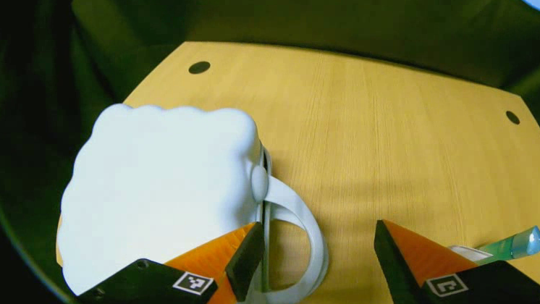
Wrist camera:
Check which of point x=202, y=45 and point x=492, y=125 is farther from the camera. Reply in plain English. Between point x=492, y=125 and point x=202, y=45, the one that lies farther from the camera is point x=202, y=45.
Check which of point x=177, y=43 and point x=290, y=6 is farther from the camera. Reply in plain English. Between point x=290, y=6 and point x=177, y=43, the one that lies farther from the camera is point x=177, y=43.
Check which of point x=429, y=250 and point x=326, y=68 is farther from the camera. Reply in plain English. Between point x=326, y=68 and point x=429, y=250, the one that lies farther from the camera is point x=326, y=68.
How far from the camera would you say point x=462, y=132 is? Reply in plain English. The distance from the camera to point x=462, y=132 is 0.366 metres.
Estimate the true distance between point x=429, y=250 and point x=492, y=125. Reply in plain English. A string stretched from point x=429, y=250 to point x=492, y=125 would measure 0.549 metres.
